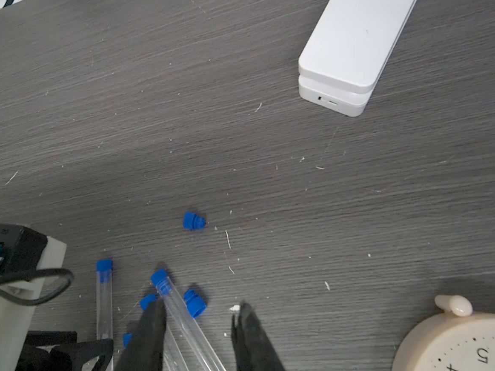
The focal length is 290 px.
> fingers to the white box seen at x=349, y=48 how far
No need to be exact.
about 24cm
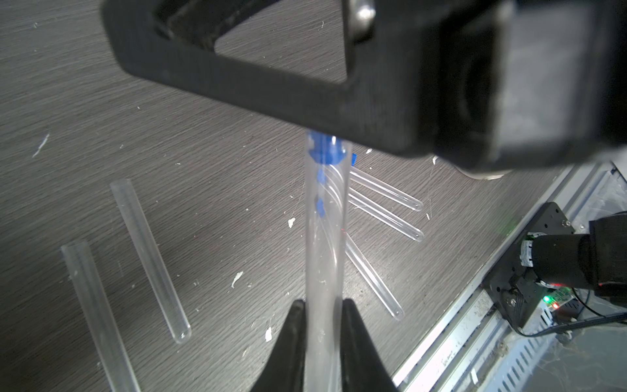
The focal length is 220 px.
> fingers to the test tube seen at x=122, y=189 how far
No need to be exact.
about 22cm
